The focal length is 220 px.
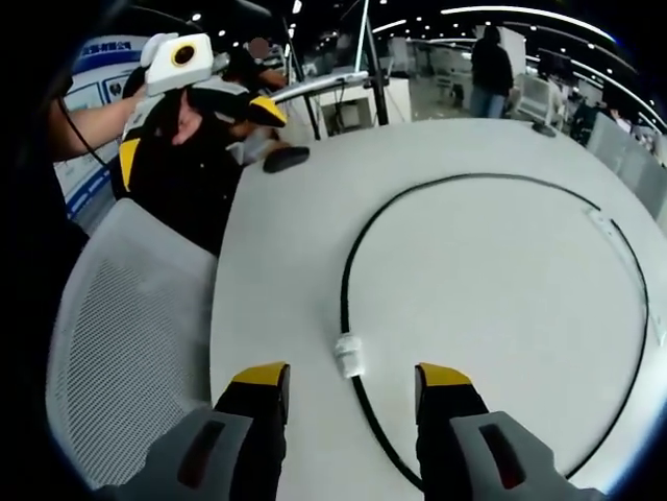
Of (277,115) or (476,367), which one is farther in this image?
(277,115)

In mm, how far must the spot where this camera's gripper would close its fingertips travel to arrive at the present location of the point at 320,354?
48

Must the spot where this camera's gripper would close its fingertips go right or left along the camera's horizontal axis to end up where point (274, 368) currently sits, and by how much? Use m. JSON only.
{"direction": "left", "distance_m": 0.037}

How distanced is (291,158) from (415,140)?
0.255m

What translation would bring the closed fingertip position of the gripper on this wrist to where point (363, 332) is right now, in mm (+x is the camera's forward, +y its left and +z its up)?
(46, -12, 3)

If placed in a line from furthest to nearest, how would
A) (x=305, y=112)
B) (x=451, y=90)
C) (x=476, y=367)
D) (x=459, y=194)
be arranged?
(x=451, y=90)
(x=305, y=112)
(x=459, y=194)
(x=476, y=367)

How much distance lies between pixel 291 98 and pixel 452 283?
490mm

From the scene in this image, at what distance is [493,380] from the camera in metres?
0.121

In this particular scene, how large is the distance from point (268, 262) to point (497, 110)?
10.289 ft

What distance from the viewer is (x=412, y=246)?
21.9cm

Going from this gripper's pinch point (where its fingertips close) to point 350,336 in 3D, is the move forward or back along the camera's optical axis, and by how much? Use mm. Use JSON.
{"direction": "forward", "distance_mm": 37}

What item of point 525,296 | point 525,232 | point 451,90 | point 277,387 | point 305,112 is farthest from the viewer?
point 451,90

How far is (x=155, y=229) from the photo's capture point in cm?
21.2

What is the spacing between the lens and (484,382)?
122 mm

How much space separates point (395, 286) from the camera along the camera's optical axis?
19.3 cm

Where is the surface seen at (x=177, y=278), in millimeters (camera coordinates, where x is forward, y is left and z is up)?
(232, 220, -24)

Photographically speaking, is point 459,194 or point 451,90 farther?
point 451,90

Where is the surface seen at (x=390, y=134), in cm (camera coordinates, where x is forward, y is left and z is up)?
(43.3, -10.5, 28.3)

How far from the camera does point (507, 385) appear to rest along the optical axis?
114 mm

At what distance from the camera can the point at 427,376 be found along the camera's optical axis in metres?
0.087

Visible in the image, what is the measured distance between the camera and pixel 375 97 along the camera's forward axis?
53.2 centimetres

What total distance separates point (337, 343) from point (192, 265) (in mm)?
233

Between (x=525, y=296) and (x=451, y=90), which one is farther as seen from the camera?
(x=451, y=90)

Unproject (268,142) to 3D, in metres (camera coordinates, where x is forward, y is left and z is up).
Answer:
(1.220, 0.485, 0.755)

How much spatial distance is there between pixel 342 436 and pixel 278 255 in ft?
0.642

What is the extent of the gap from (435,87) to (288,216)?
4.821 meters

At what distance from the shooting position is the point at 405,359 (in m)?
0.150
